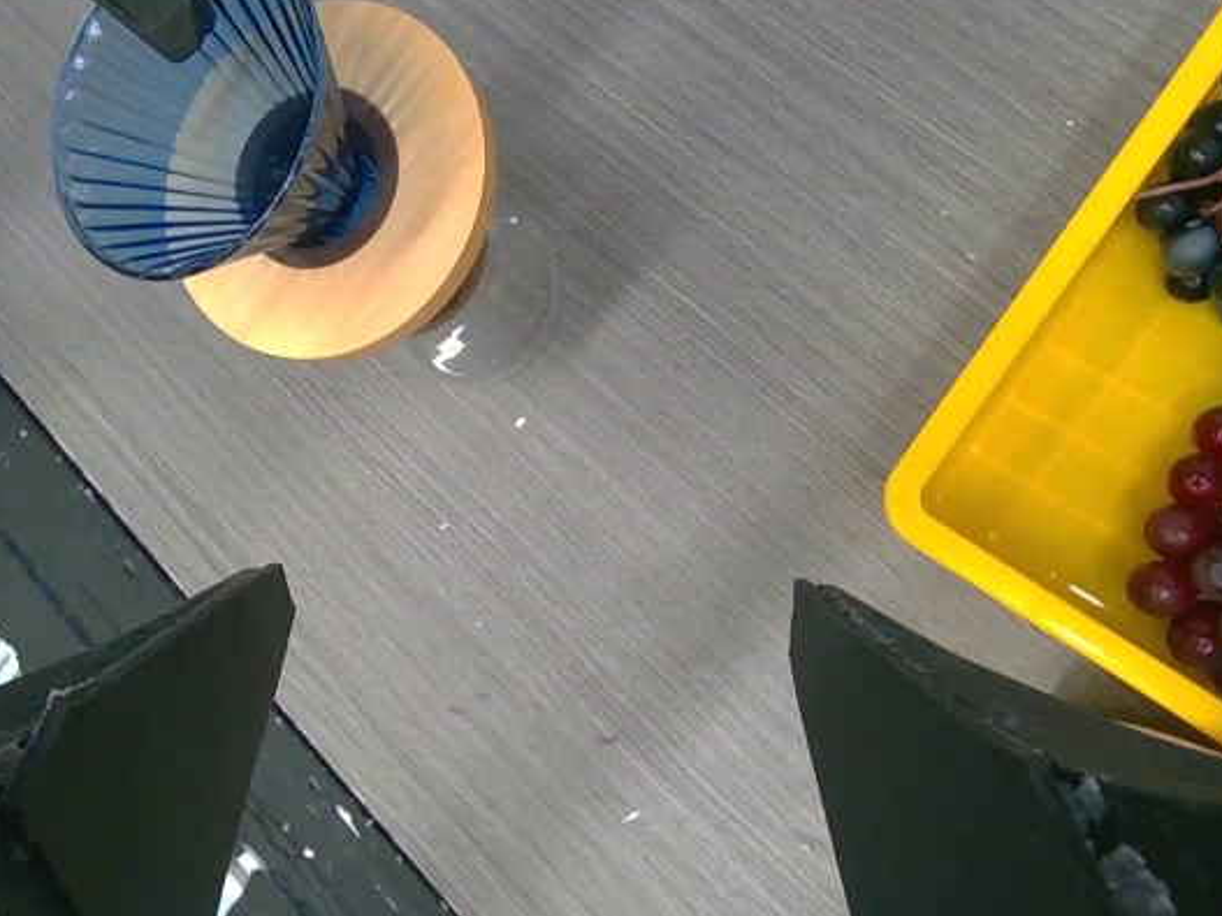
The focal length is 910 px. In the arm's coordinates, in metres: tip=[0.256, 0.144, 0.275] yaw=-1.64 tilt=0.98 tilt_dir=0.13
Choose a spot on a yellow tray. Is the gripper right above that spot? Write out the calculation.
Yellow tray: pixel (1028, 478)
Where the gripper would land: (712, 575)
Gap right in the image: about 0.127 m
Gap up in the image: about 0.040 m
Image right, in the arm's axes = (cos(yaw), sin(yaw)) = (cos(-1.64), sin(-1.64)) = (-0.069, -0.998)
Image up, in the arm's axes = (-sin(yaw), cos(yaw)) = (0.998, -0.069)
Move = gap right * image right + gap up * image up = 0.127 * (-0.069, -0.998) + 0.040 * (0.998, -0.069) = (0.031, -0.130) m
New position = tip + move = (0.256, 0.144) + (0.031, -0.130) = (0.287, 0.014) m
Length of the move = sqrt(0.031^2 + (-0.130)^2) = 0.134 m
Lined up (within 0.02 m)? 0.134 >= 0.02, so no
